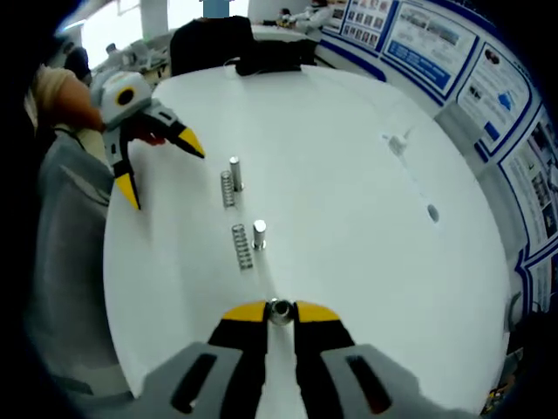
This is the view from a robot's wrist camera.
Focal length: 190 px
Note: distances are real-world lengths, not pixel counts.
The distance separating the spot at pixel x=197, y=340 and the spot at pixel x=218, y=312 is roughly 1.8 inches.
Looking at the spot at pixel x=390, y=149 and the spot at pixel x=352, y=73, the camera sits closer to the spot at pixel x=390, y=149.
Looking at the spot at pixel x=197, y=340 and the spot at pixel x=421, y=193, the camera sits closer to the spot at pixel x=197, y=340.
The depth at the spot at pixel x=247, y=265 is 8.0 inches.
